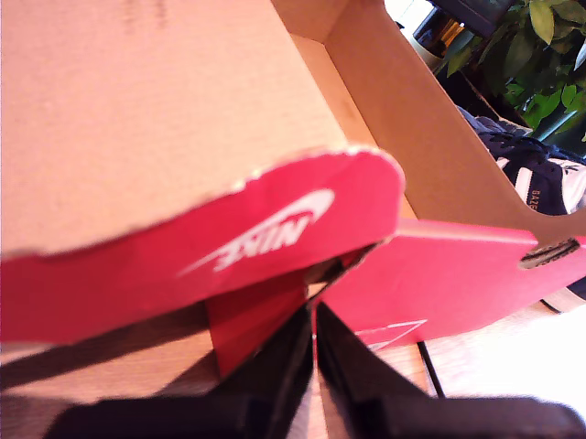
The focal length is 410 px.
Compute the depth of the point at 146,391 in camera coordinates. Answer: 0.158 m
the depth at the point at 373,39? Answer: 0.381 m
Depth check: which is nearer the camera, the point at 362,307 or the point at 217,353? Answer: the point at 362,307
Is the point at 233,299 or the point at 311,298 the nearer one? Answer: the point at 311,298
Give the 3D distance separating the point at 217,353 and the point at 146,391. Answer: 0.032 m
